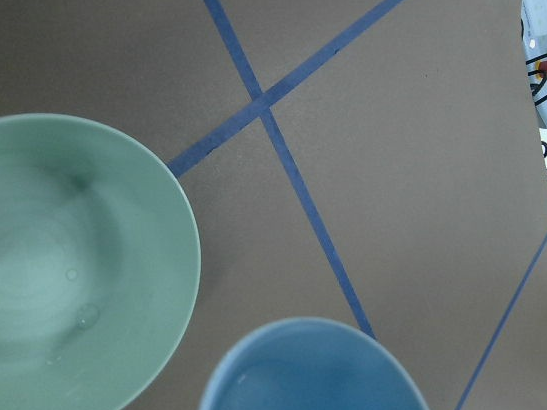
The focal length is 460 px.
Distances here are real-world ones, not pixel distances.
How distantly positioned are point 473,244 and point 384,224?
16.1cm

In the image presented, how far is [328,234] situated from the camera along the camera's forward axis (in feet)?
1.084

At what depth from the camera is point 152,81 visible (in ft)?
0.771

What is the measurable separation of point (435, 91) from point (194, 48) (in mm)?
254

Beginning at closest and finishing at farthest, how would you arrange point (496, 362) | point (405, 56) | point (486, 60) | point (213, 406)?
point (213, 406)
point (405, 56)
point (486, 60)
point (496, 362)

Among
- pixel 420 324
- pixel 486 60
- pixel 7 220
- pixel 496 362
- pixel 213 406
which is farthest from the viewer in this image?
pixel 496 362

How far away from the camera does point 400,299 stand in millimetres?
396

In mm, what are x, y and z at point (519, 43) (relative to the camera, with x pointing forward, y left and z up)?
(534, -286, 188)

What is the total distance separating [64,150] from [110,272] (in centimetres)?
6.2

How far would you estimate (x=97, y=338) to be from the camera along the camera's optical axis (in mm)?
208

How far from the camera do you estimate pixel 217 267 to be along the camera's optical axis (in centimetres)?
26.7

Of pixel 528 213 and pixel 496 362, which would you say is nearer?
pixel 496 362

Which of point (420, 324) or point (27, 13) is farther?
point (420, 324)

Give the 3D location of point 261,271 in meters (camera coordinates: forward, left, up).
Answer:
(0.290, 0.008, -0.042)

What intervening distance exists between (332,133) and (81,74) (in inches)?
6.92

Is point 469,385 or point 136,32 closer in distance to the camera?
point 136,32

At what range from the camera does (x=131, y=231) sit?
21.7 cm

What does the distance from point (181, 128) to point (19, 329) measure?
122 millimetres

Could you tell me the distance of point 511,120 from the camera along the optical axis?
53.0cm

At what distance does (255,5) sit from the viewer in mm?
277

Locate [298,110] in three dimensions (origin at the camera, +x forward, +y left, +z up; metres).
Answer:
(0.305, -0.017, 0.063)

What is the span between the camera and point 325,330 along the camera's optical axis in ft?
0.581

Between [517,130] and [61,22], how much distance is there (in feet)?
1.671
